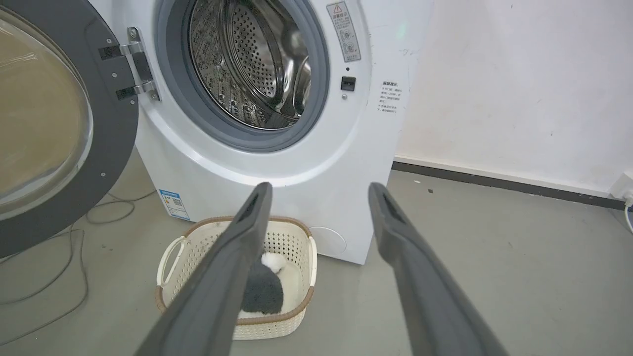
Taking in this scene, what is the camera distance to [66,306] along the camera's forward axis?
553 millimetres

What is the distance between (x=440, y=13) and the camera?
67.8cm

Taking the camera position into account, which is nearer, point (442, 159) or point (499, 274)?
point (499, 274)

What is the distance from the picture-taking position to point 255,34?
712 millimetres

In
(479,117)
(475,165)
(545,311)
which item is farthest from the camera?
(475,165)

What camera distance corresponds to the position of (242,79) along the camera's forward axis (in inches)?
30.17

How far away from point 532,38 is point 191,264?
3.563ft

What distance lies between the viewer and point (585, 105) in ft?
2.35

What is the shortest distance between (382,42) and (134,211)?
0.91m

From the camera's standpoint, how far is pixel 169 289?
46.4 cm

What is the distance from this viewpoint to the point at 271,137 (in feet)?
1.67

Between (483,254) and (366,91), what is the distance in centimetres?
64.6

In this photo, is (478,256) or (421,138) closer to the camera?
(478,256)

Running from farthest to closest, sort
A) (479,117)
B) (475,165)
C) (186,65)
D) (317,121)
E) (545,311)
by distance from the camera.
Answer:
(475,165), (479,117), (545,311), (186,65), (317,121)

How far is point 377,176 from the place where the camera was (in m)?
0.46

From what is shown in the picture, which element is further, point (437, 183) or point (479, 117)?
point (437, 183)

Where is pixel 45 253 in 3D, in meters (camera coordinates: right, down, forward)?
(-0.788, 0.227, 0.667)

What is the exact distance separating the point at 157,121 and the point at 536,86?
1.07m

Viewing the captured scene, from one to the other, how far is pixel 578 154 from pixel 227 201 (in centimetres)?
116.9

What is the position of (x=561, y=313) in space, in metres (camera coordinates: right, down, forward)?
(0.613, 0.343, 0.564)

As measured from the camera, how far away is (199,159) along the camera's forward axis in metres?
0.58

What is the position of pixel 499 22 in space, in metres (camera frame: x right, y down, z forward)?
(0.520, -0.432, 0.657)

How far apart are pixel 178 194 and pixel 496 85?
3.326 feet
